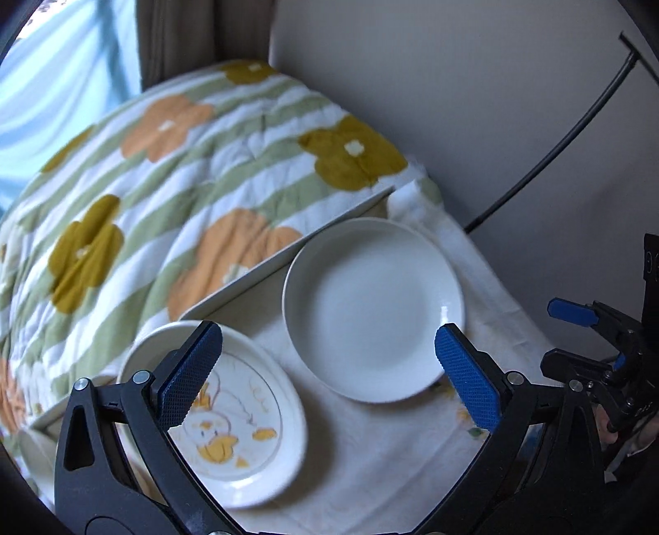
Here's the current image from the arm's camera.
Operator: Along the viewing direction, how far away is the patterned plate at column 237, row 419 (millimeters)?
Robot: 179
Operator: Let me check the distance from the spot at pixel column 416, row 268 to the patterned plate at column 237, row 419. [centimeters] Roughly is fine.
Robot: 24
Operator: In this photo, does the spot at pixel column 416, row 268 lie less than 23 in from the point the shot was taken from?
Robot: yes
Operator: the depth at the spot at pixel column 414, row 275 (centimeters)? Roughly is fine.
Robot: 27
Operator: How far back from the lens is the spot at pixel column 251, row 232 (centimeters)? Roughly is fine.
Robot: 47
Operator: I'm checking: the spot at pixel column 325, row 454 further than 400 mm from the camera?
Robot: no
